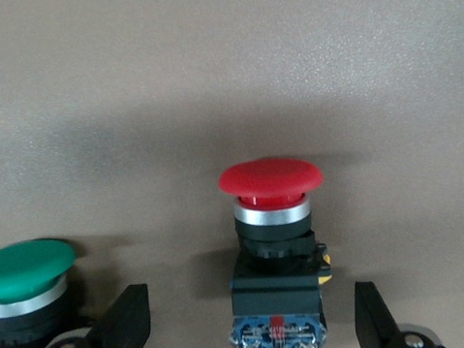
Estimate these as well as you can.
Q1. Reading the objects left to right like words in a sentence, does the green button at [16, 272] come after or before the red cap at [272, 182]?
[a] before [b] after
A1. a

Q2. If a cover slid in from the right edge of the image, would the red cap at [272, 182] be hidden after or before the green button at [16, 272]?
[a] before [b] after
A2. a

